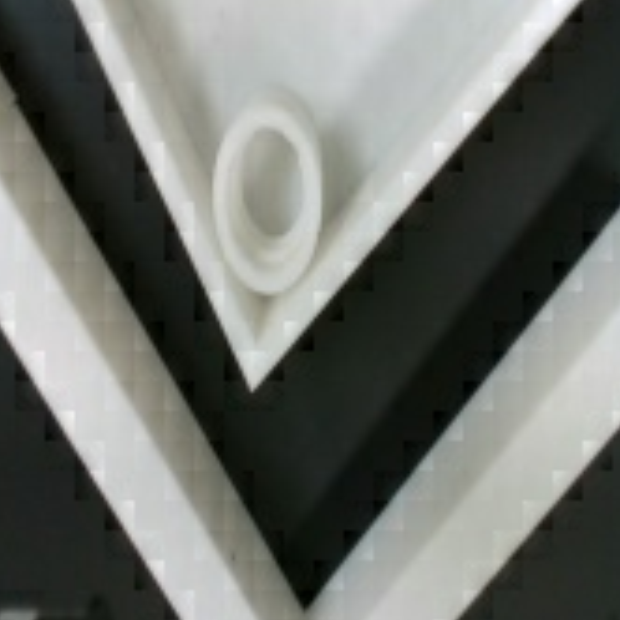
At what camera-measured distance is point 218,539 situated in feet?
0.67

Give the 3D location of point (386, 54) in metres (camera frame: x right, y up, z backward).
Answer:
(0.025, 0.047, -0.193)

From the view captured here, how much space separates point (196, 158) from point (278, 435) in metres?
0.07

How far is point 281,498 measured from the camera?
224mm

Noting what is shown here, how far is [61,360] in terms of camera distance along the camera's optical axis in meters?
0.19

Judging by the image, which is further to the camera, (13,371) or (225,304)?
(13,371)

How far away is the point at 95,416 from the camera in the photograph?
19.1cm

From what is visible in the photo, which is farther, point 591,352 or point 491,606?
point 491,606

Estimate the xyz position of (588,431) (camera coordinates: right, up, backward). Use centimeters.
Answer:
(9.1, -2.2, -19.2)

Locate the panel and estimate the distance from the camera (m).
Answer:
[382, 46], 0.192 m

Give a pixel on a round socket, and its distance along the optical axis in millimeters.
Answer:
[270, 196], 202 millimeters

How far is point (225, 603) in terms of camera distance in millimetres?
204

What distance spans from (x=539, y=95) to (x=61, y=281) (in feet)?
0.52

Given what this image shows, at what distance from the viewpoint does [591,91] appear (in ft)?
0.65

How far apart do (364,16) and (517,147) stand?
0.06 m

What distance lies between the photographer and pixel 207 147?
0.20m

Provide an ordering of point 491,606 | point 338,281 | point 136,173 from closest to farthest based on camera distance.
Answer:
1. point 338,281
2. point 136,173
3. point 491,606

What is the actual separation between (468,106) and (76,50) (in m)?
0.12

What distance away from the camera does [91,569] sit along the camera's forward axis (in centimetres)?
23.2
